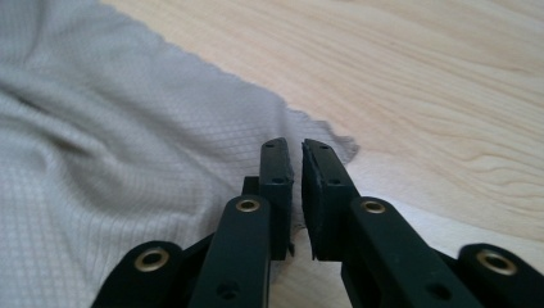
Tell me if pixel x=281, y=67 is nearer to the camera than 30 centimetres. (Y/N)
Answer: Y.
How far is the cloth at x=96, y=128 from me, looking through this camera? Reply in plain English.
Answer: The cloth at x=96, y=128 appears at a camera distance of 12.7 centimetres.
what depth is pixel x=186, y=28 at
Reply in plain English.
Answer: In camera coordinates, pixel x=186, y=28 has a depth of 16.4 centimetres.
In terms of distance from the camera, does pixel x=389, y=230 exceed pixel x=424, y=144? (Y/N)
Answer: N.
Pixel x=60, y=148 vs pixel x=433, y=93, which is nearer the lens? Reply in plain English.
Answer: When pixel x=60, y=148 and pixel x=433, y=93 are compared by distance to the camera, the closer is pixel x=60, y=148.
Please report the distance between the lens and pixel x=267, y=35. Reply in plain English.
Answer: The depth of pixel x=267, y=35 is 16.4 centimetres.
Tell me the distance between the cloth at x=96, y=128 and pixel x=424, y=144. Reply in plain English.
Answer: The cloth at x=96, y=128 and pixel x=424, y=144 sit about 15.6 centimetres from each other.
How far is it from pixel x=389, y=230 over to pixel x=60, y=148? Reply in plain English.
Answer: The distance of pixel x=389, y=230 from pixel x=60, y=148 is about 13.3 centimetres.
